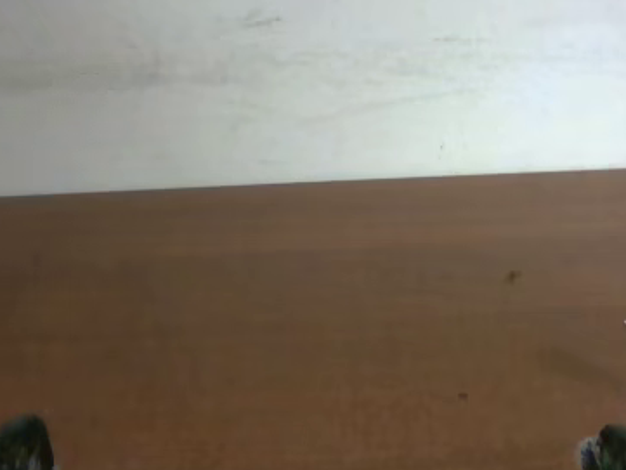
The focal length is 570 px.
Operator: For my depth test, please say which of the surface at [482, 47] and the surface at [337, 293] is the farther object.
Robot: the surface at [482, 47]
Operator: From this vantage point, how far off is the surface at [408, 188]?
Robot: roughly 23.9 inches
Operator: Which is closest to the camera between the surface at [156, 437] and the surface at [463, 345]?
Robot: the surface at [156, 437]
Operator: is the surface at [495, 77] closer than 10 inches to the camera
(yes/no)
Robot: no
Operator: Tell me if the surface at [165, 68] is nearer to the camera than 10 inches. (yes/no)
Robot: no
